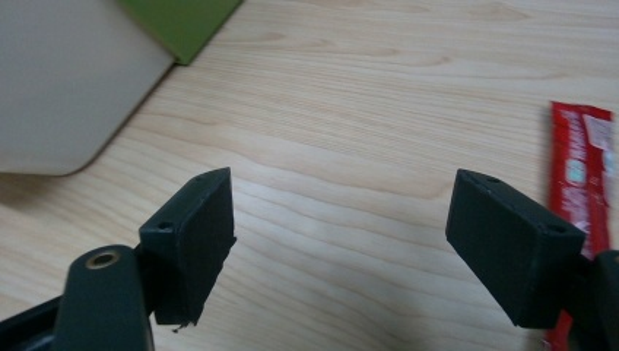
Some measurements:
So how far away from us is point <259, 167> in this picture? Report lengths in inches.
=> 6.6 inches.
Is distance camera to point <53, 24> smaller than 2.4 inches?
=> No.
What distance separates point <294, 288> from the camera? Report lengths in inches.
=> 5.1 inches.
